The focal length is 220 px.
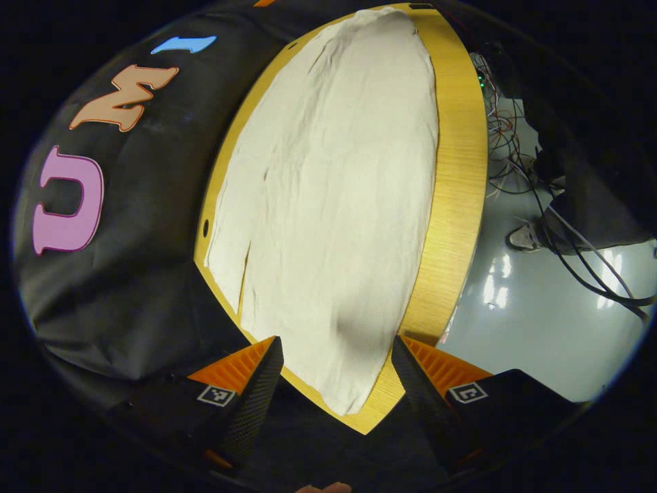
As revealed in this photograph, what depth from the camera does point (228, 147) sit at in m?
0.485

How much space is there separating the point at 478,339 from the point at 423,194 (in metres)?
0.962

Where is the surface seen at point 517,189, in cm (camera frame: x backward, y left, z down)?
(-62.2, -77.8, -27.7)

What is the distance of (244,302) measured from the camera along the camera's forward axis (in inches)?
11.88

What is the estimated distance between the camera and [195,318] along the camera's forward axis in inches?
23.76

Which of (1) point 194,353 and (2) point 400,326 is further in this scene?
(1) point 194,353

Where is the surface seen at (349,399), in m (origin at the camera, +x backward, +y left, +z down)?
(-0.159, -0.018, 0.164)

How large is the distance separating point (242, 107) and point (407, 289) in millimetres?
700

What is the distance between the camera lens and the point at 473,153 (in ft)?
0.365

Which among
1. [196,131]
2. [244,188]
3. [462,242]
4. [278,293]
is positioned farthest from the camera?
[196,131]

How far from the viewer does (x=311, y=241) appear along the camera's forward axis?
8.03 inches

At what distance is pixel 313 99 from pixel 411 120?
0.163 metres

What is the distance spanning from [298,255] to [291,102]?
0.900 feet

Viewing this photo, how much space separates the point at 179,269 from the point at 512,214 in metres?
1.255

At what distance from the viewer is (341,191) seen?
7.17 inches

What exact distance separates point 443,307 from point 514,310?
0.882m

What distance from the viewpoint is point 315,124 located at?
21.7 centimetres

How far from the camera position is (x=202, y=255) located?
0.528 meters

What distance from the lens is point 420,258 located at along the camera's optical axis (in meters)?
0.136

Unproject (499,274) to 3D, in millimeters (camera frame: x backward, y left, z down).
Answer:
(-690, -696, 125)

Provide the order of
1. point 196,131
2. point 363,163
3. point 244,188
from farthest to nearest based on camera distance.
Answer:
point 196,131
point 244,188
point 363,163

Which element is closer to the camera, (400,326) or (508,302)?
(400,326)

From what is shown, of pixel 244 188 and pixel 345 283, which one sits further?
pixel 244 188
